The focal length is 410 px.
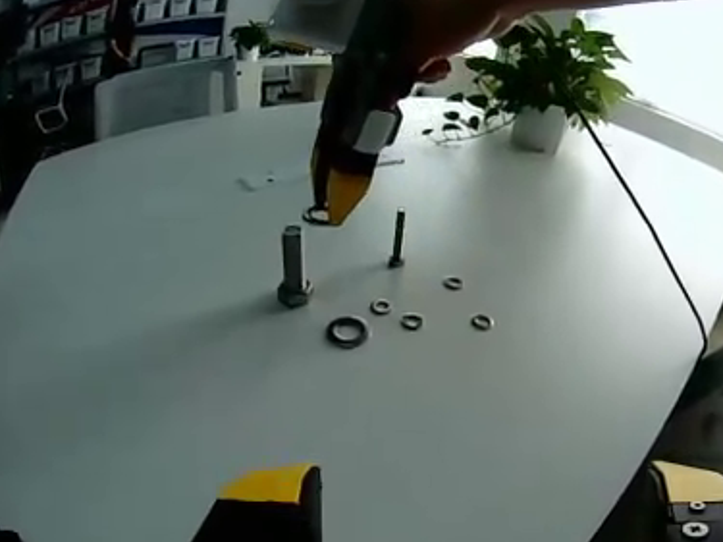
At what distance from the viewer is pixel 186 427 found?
0.831 ft

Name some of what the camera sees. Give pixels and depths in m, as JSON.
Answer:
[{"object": "small upright bolt", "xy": [398, 236], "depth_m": 0.415}, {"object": "potted plant", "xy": [542, 83], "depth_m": 0.820}]

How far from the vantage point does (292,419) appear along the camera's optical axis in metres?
0.264

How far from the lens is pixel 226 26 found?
4.420m

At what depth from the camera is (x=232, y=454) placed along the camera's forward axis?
0.238m

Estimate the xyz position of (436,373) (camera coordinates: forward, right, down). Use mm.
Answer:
(303, 56, 79)

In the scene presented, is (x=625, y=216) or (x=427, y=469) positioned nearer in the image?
(x=427, y=469)

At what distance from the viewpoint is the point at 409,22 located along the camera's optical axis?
0.235m

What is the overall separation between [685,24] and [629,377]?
2.729m

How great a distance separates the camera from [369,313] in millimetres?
363

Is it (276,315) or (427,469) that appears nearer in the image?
(427,469)

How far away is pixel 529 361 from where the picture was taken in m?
0.313

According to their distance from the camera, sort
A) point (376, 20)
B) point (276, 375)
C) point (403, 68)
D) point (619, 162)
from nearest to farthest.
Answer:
point (376, 20), point (403, 68), point (276, 375), point (619, 162)

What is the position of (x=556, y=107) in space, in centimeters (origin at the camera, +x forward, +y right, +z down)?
(85.6, 45.0, -41.2)

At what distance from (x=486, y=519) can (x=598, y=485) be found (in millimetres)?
84

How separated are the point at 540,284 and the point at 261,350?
296 mm

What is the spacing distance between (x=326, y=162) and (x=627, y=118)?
8.689 ft

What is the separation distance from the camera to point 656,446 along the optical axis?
252 millimetres
